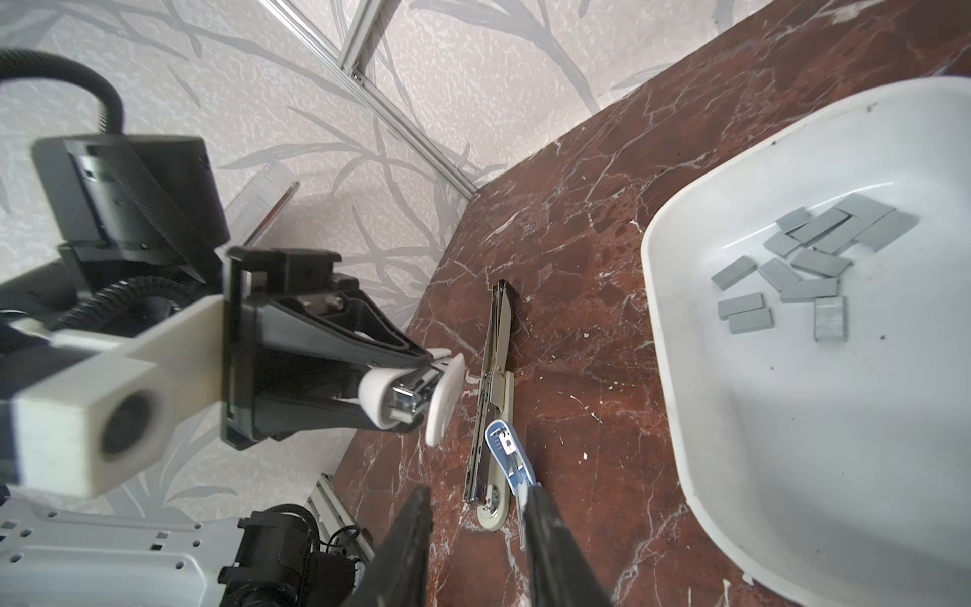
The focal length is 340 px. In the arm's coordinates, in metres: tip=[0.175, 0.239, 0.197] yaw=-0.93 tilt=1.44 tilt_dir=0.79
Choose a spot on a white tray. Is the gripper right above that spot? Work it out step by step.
White tray: pixel (821, 437)
Going straight down, the gripper lands: below the image
Error right in the image ~ 0.078 m
Error up in the image ~ 0.060 m
Image right, in the arm's axes = (cos(yaw), sin(yaw)) = (cos(-0.93), sin(-0.93)) = (0.598, -0.802)
Image up, in the arm's axes = (-sin(yaw), cos(yaw)) = (0.802, 0.598)
Move = error right * image right + error up * image up = 0.078 * (0.598, -0.802) + 0.060 * (0.802, 0.598) = (0.095, -0.027) m
Goal = tip + move = (0.175, 0.239) + (0.095, -0.027) = (0.270, 0.212) m
Length of the move = sqrt(0.095**2 + (-0.027)**2) = 0.099 m
Lined up (within 0.02 m)? 0.099 >= 0.02, so no
